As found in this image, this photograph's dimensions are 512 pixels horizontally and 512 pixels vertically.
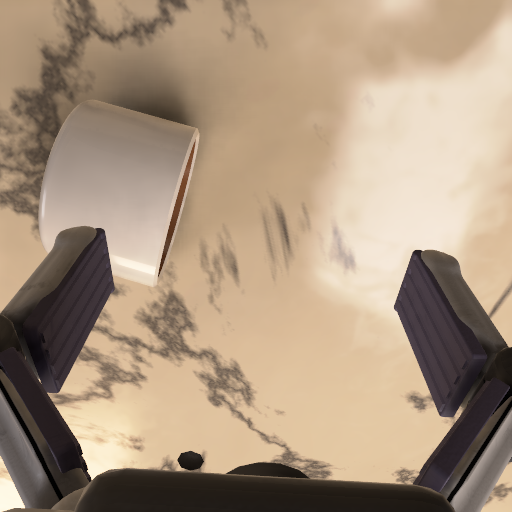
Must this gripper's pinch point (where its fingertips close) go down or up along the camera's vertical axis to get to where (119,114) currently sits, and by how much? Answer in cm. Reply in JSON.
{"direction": "up", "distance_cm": 6.9}

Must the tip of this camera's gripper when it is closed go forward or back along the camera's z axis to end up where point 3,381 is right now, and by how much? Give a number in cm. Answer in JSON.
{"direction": "back", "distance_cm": 5.5}

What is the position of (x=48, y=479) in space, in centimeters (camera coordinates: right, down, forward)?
(-3.6, 3.9, 7.1)

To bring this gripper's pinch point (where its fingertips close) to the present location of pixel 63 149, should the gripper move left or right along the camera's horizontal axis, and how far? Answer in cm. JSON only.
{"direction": "left", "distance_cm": 8.1}

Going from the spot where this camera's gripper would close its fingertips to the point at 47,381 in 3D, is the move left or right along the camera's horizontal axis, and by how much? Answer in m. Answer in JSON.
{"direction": "left", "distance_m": 0.053}

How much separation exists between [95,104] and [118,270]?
0.08 metres

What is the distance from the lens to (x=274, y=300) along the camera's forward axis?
0.31 meters

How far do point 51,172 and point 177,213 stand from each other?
0.09 meters

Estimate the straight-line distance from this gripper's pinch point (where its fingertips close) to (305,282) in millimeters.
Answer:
169

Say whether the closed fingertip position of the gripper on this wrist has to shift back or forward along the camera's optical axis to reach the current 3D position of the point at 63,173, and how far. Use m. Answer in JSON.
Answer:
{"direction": "forward", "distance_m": 0.035}

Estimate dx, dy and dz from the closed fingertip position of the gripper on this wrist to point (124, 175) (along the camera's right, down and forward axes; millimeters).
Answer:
(-56, -38, 38)

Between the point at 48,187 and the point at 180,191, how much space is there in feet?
0.30

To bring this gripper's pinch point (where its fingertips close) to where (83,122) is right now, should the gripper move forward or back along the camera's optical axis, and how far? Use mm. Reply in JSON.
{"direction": "forward", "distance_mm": 41}

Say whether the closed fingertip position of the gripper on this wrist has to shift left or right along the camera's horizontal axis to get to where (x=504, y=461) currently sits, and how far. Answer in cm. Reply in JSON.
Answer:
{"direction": "right", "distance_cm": 4.9}

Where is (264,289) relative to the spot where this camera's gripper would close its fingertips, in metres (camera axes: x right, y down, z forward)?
(0.006, 0.021, 0.168)

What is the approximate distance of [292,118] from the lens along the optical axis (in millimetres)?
235

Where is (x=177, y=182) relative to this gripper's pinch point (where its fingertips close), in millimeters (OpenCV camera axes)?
(-34, -36, 41)

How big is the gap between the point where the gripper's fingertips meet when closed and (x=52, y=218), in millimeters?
98

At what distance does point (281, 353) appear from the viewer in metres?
0.34

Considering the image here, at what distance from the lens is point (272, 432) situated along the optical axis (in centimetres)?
40.6
